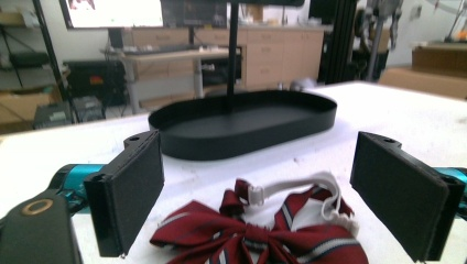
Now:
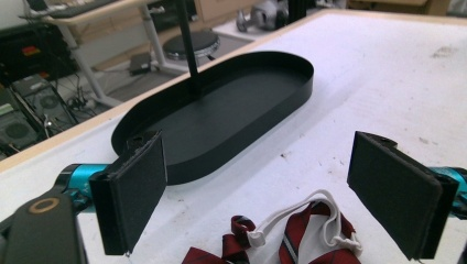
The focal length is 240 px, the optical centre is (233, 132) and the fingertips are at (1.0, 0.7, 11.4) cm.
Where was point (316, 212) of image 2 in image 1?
[317, 198]
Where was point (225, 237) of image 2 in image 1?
[226, 192]
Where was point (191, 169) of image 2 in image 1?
[206, 151]
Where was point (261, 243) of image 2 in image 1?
[260, 201]
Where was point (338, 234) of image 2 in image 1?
[336, 210]
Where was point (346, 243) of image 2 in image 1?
[343, 219]
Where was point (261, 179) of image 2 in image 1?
[271, 171]
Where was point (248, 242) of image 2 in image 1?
[247, 199]
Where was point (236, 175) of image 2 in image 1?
[248, 165]
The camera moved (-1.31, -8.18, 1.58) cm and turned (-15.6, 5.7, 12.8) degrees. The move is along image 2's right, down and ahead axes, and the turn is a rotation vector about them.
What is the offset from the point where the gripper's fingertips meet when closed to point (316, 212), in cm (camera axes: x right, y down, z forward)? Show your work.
In image 1: (317, 198)
Lens distortion: small
With the camera's turn undone = (317, 198) rotated by (15.6, -5.7, -12.8) degrees = (294, 114)
Disparity in y = 114 − 212 = -98 px
Pixels from centre = 114 − 132 = -18 px
Depth = (focal length × move down − pixels from centre × move ahead) / disparity = (240 × (-8.18) − (-18) × 1.58) / (-98) = (-1963.2 − (-28.44)) / (-98) = -1934.76 / (-98) = 19.7 cm
Right of the camera = (x − centre x) × depth / focal length = (316 − 233) × 19.7 / 240 = 6.8 cm
Down from the camera = (y − centre y) × depth / focal length = (212 − 132) × 19.7 / 240 = 6.6 cm
Offset = (right, down, depth) − fingertips = (6.8, 6.6, 19.7) − (1.0, 0.7, 11.4) = (5.8, 5.9, 8.3) cm
Between the fingers? no
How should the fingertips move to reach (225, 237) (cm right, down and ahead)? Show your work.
In image 1: (226, 192)
Lens distortion: small
With the camera's turn undone = (226, 192) rotated by (15.6, -5.7, -12.8) degrees = (209, 129)
Disparity in y = 129 − 237 = -108 px
Pixels from centre = 129 − 132 = -3 px
Depth = (focal length × move down − pixels from centre × move ahead) / disparity = (240 × (-8.18) − (-3) × 1.58) / (-108) = (-1963.2 − (-4.74)) / (-108) = -1958.46 / (-108) = 18.1 cm
Right of the camera = (x − centre x) × depth / focal length = (225 − 233) × 18.1 / 240 = -0.6 cm
Down from the camera = (y − centre y) × depth / focal length = (237 − 132) × 18.1 / 240 = 7.9 cm
Offset = (right, down, depth) − fingertips = (-0.6, 7.9, 18.1) − (1.0, 0.7, 11.4) = (-1.6, 7.2, 6.7) cm
Between the fingers? no
